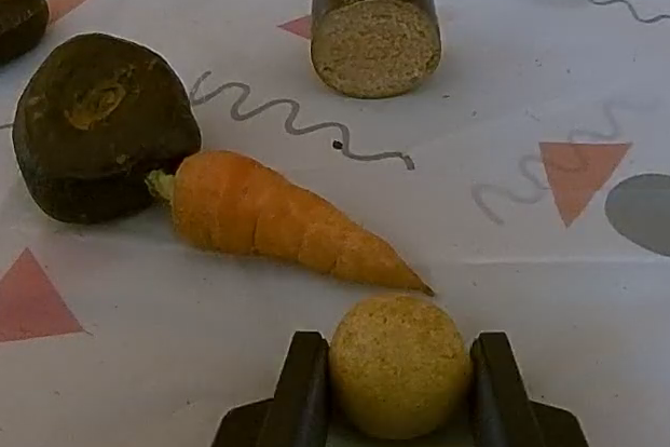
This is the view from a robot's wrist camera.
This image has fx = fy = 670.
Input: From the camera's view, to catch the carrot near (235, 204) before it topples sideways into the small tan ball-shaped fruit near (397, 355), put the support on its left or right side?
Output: right
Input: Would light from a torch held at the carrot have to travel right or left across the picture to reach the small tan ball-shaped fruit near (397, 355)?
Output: right
